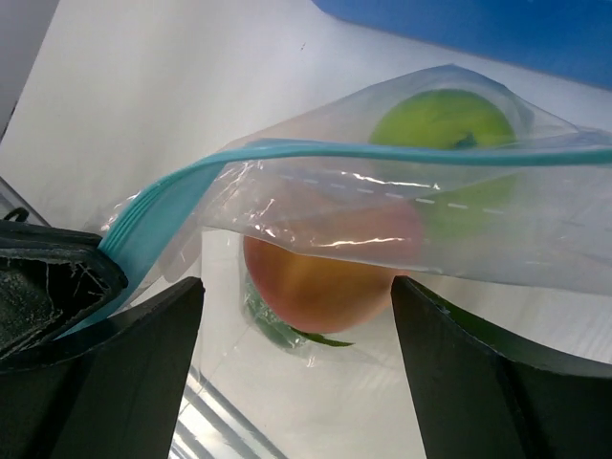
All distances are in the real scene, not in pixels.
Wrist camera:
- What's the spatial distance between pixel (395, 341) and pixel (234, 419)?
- Just about 14.4 centimeters.
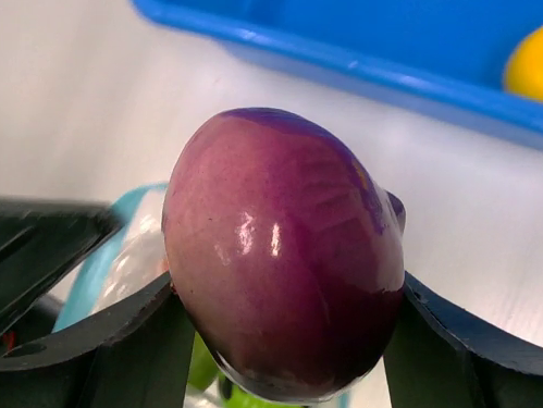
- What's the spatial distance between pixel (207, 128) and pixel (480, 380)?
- Just about 7.9 centimeters.
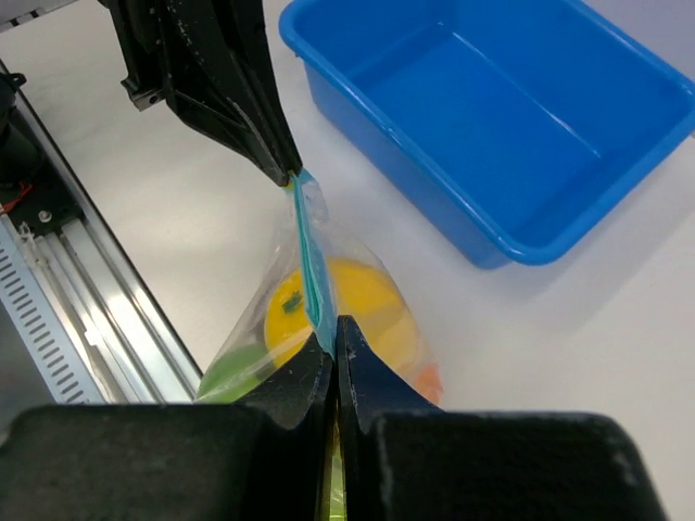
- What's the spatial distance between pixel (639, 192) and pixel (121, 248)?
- Just about 65.4 centimeters.
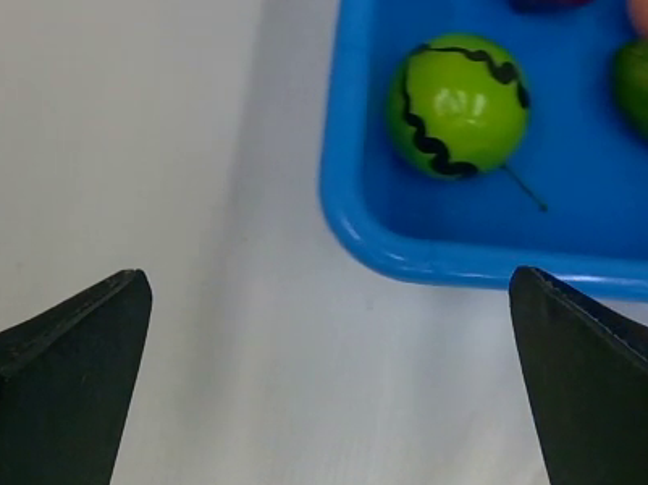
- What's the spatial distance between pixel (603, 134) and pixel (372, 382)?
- Just about 21.8 centimeters.
